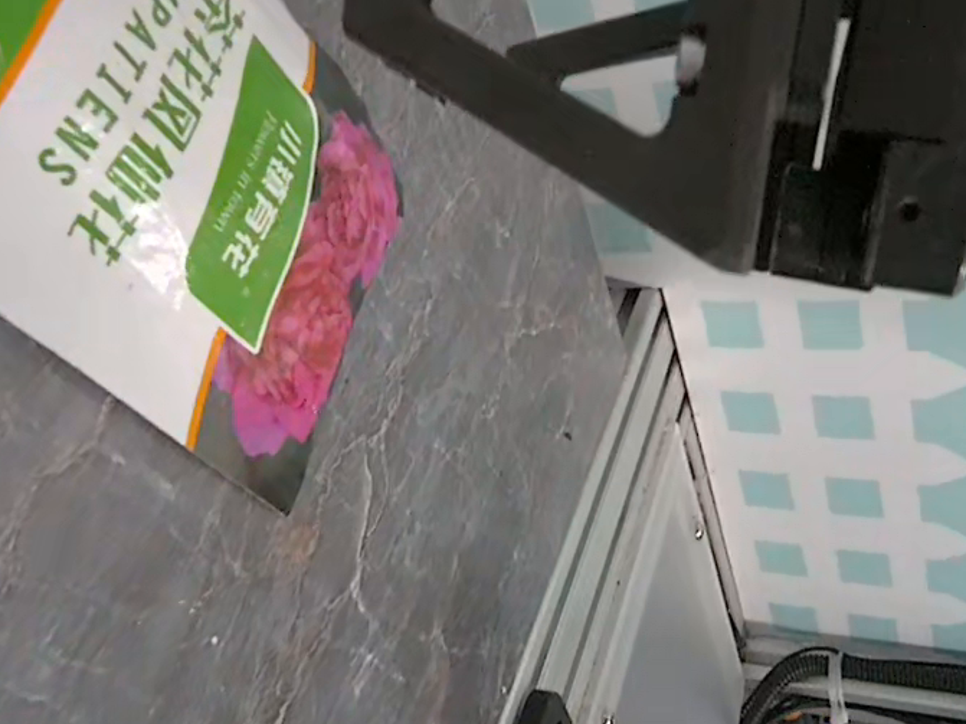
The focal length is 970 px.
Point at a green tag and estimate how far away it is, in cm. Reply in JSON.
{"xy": [255, 209], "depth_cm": 23.4}
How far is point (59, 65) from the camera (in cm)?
18.7
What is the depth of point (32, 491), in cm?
18.3
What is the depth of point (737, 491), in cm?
59.8
